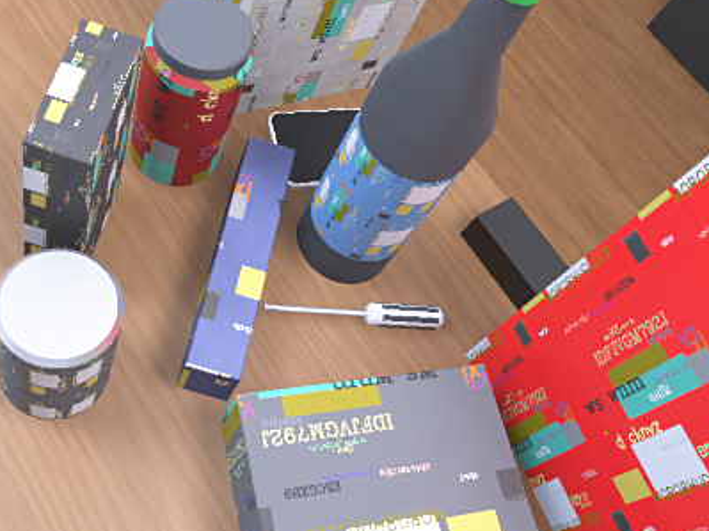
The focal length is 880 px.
Query: how far away is the screwdriver at (379, 315) from the camera in this shot
Reply in plain English.
Result: Estimated at 65.4 cm.
Query: how far away is the spot at pixel (701, 384) from the camera in this shot
Reply in plain English.
Result: Estimated at 49.0 cm.
Query: how far away is the box at (237, 272) from the camera in this shot
Reply in plain English.
Result: Estimated at 59.7 cm.
Query: how far away is the can at (55, 331) from the camera in this shot
Reply in plain English.
Result: Estimated at 47.4 cm.
